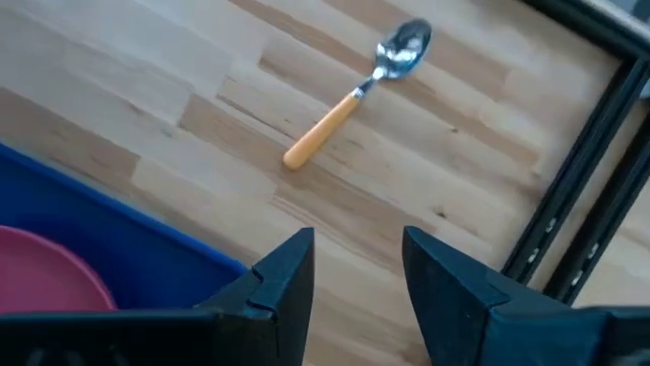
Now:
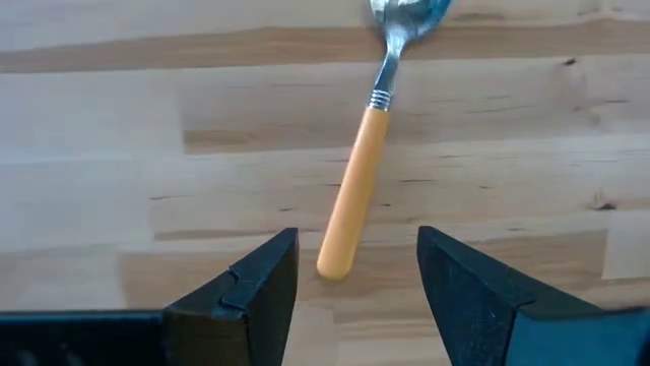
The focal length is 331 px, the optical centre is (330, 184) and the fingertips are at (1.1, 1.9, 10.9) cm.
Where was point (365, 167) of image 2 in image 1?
[332, 122]
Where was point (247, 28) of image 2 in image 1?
[314, 27]
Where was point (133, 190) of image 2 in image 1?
[221, 67]
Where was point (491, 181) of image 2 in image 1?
[391, 165]
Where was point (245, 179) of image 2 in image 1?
[275, 94]
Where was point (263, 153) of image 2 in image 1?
[290, 86]
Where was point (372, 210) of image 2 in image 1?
[325, 146]
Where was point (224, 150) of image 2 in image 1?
[274, 75]
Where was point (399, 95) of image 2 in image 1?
[368, 98]
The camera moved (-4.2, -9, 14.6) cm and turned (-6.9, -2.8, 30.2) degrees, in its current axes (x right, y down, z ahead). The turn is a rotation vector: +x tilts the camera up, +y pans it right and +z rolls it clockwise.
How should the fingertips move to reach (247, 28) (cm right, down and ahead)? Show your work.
Match in image 1: (314, 27)
Lens distortion: small
Without the rotation = (314, 27) rotated by (6.9, 2.8, -30.2) degrees = (237, 6)
Shift in y = 6 - 28 = -22 px
Pixels from centre = 6 - 184 = -178 px
Depth = (focal length * move down - pixels from centre * move ahead) / shift = (331 * (-9) - (-178) * 14.6) / (-22) = (-2979 - (-2598.8)) / (-22) = -380.2 / (-22) = 17.3 cm
Right of the camera = (x - centre x) * depth / focal length = (247 - 330) * 17.3 / 331 = -4.3 cm
Down from the camera = (y - centre y) * depth / focal length = (28 - 184) * 17.3 / 331 = -8.2 cm
From the fingertips = (right, down, depth) - fingertips = (-4.3, -8.2, 17.3) - (1.1, 1.9, 10.9) = (-5.4, -10.1, 6.4) cm
Is that point where the fingertips would close? no
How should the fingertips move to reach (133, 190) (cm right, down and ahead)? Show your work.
Match in image 1: (221, 67)
Lens distortion: small
Without the rotation = (221, 67) rotated by (6.9, 2.8, -30.2) degrees = (179, 94)
Shift in y = 94 - 190 = -96 px
Pixels from centre = 94 - 184 = -90 px
Depth = (focal length * move down - pixels from centre * move ahead) / shift = (331 * (-9) - (-90) * 14.6) / (-96) = (-2979 - (-1314)) / (-96) = -1665 / (-96) = 17.3 cm
Right of the camera = (x - centre x) * depth / focal length = (133 - 330) * 17.3 / 331 = -10.3 cm
Down from the camera = (y - centre y) * depth / focal length = (190 - 184) * 17.3 / 331 = 0.3 cm
From the fingertips = (right, down, depth) - fingertips = (-10.3, 0.3, 17.3) - (1.1, 1.9, 10.9) = (-11.4, -1.6, 6.4) cm
Is that point where the fingertips would close? no
